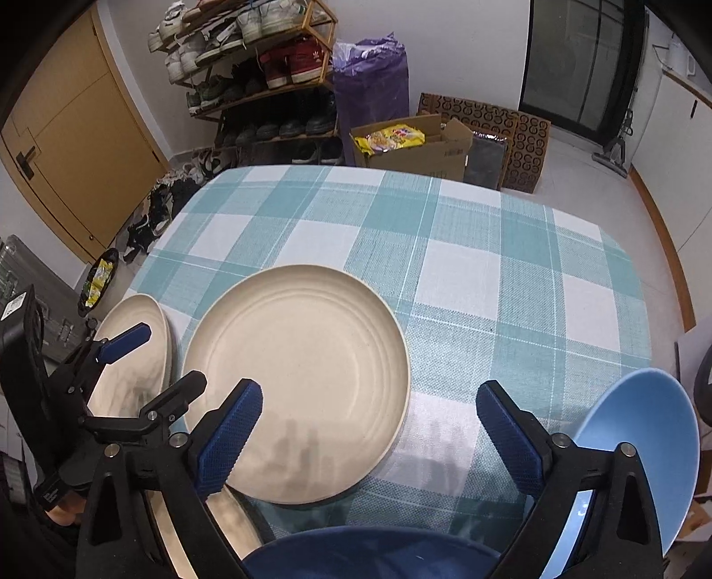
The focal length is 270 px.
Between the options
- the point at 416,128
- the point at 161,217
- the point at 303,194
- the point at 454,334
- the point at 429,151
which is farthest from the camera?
the point at 161,217

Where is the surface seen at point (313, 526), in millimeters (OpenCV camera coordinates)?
(-43, 168, 157)

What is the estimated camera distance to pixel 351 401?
0.20 metres

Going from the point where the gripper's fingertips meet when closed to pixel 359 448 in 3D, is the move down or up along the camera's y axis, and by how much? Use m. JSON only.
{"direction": "down", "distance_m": 0.066}

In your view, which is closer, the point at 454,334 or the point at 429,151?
the point at 454,334

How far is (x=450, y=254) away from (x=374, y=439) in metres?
0.18

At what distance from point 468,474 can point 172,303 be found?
1.165 feet

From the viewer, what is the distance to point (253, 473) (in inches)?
6.83

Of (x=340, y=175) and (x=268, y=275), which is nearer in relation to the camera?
(x=268, y=275)

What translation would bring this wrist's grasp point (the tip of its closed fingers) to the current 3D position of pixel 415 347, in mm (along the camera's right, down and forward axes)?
(37, -4, 90)

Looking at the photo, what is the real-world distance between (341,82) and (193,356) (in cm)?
76.1

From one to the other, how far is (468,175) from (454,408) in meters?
0.93

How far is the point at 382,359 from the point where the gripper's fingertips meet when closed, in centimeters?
7.7

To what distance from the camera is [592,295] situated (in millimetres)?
218

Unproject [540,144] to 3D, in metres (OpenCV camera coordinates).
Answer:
(0.624, -0.595, 0.715)

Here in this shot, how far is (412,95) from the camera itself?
2.609ft

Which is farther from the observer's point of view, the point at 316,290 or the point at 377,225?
the point at 377,225

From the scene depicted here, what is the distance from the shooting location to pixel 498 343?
8.34 inches

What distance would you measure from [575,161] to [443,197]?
4.769 feet

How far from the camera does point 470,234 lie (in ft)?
0.88

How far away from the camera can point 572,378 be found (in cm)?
18.6

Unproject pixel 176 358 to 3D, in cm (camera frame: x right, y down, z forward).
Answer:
(-20.7, 5.4, 23.7)

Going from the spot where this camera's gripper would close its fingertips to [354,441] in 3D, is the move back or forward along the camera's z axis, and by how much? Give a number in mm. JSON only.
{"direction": "forward", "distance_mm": 59}

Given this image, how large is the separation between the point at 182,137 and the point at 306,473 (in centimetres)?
206.6

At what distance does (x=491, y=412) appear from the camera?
0.312ft

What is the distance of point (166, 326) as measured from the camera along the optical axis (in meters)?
0.23

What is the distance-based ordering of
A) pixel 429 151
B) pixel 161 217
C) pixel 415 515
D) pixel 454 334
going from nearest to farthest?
pixel 415 515 < pixel 454 334 < pixel 429 151 < pixel 161 217
